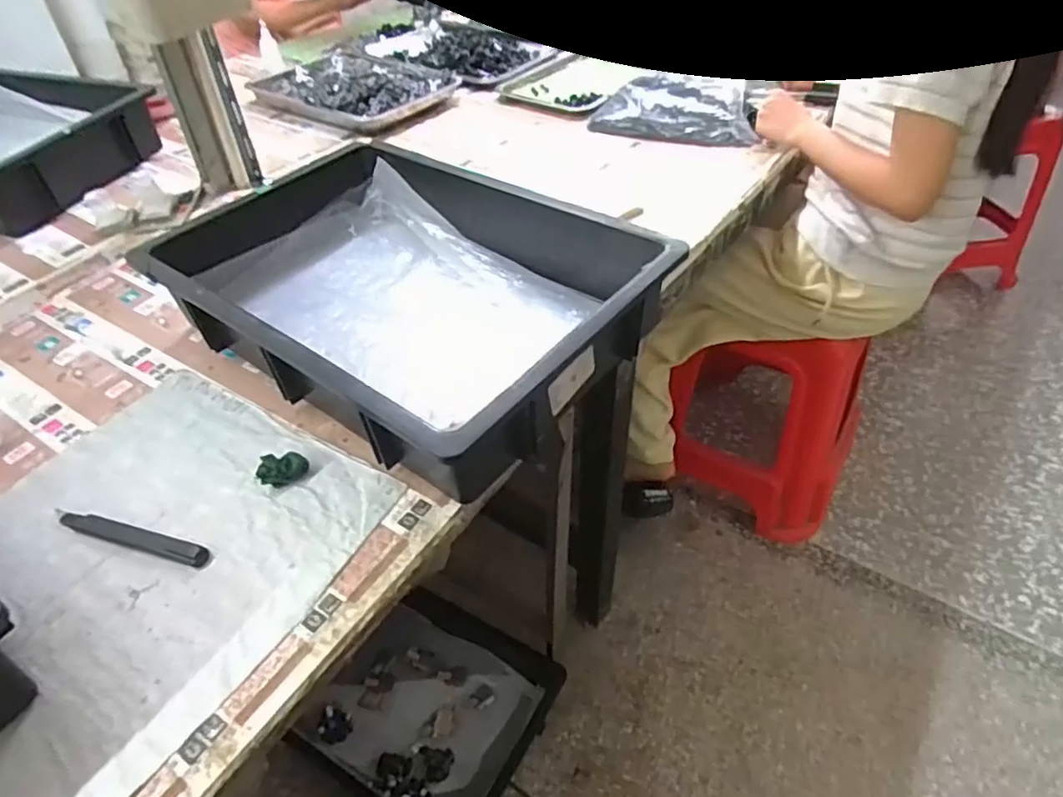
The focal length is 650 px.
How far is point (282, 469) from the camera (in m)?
0.525
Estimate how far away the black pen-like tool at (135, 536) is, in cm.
50.4
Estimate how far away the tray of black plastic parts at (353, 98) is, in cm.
120.7
